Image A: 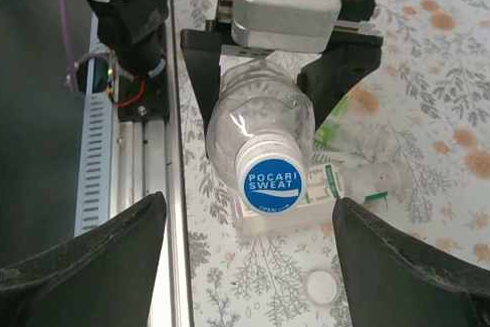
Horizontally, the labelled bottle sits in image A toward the right.
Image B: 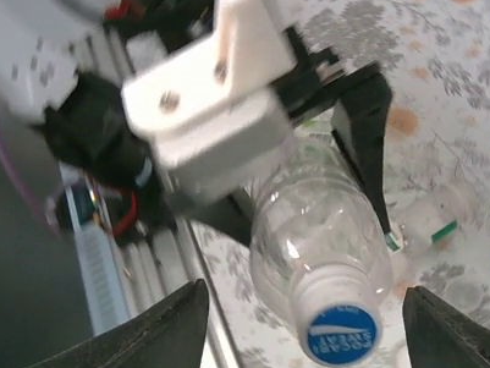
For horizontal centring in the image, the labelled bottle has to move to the left.
